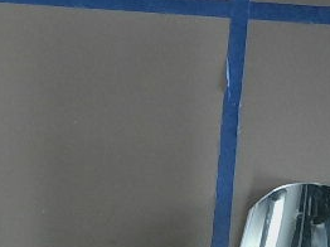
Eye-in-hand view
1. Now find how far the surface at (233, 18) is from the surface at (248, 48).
As the crow flies, the surface at (248, 48) to the surface at (233, 18) is 0.019 meters.
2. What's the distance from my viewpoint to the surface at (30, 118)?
Looking through the camera, the surface at (30, 118) is about 0.350 meters away.
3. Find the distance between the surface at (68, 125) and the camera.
The depth at the surface at (68, 125) is 0.346 meters.
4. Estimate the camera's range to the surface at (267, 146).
Seen from the camera, the surface at (267, 146) lies at a depth of 0.326 meters.
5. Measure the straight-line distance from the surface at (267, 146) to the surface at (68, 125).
distance from the surface at (267, 146) to the surface at (68, 125) is roughly 0.116 meters
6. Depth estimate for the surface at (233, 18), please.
From the lens, the surface at (233, 18) is about 0.327 meters away.
